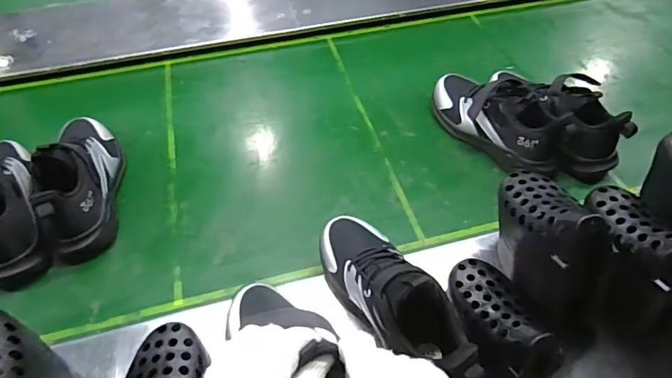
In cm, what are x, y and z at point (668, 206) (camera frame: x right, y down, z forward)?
(35.6, 1.9, 47.5)

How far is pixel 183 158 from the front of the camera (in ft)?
2.387

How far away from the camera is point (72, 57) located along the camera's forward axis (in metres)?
0.916

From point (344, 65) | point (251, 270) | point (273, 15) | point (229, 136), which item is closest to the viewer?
point (251, 270)

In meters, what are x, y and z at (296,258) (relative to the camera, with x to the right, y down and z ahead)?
(-0.055, 0.098, 0.622)

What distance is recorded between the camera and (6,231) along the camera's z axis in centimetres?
54.2

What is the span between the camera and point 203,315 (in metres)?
0.548

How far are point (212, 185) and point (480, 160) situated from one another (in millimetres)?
433

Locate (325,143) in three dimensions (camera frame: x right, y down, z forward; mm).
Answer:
(-17, -74, 726)

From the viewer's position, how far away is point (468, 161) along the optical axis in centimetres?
73.1

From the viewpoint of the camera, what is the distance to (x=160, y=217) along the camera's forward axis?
64.4cm

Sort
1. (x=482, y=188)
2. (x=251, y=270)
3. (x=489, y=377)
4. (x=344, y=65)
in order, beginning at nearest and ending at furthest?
1. (x=489, y=377)
2. (x=251, y=270)
3. (x=482, y=188)
4. (x=344, y=65)

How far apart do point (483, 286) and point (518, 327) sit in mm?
62

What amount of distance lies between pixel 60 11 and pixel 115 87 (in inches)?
12.66

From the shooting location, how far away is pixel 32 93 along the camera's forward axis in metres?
0.839

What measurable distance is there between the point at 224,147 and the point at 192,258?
21.3cm

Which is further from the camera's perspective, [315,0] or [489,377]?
[315,0]

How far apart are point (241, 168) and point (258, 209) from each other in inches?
3.47

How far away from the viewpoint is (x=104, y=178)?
0.643m

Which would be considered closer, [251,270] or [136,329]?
[136,329]

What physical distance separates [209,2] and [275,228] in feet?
2.009

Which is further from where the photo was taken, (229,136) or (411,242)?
(229,136)

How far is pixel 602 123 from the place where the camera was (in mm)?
644
